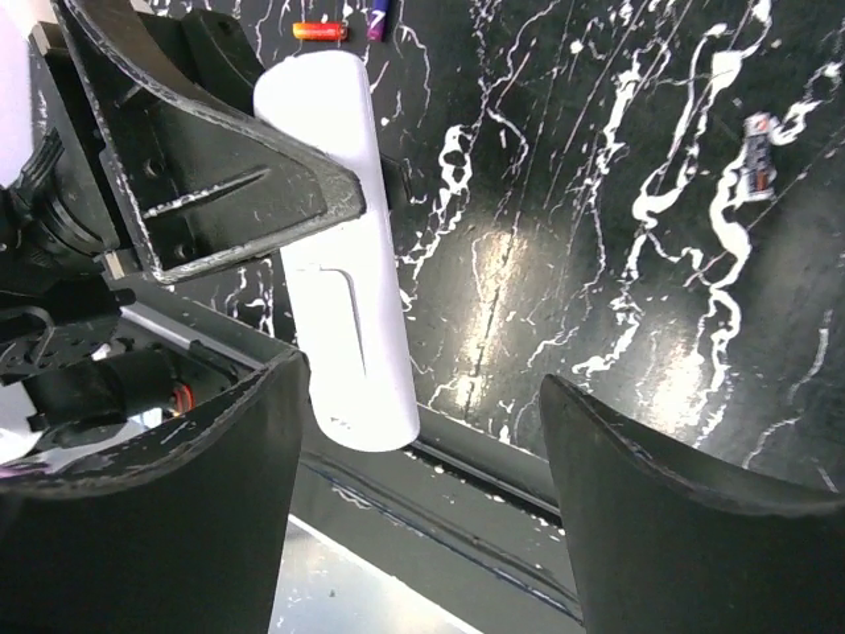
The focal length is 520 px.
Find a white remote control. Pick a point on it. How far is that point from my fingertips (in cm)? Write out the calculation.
Where the fingertips would meet: pixel (421, 390), depth ~ 14.9 cm
White remote control: pixel (312, 98), depth ~ 16.0 cm
Forward = object depth - fingertip depth = 16.0 - 14.9 = 1.1 cm
Right of the fingertips ~ -3.4 cm
Down from the fingertips ~ -8.9 cm
Straight-line distance = sqrt(forward**2 + right**2 + down**2) = sqrt(1.1**2 + (-3.4)**2 + (-8.9)**2) = 9.6 cm
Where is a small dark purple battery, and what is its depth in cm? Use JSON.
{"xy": [376, 36], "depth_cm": 34.9}
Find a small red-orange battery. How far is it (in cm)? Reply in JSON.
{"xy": [326, 32], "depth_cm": 36.3}
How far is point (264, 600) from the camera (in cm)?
11.2
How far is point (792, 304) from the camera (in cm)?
27.0
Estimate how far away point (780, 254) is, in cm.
26.8
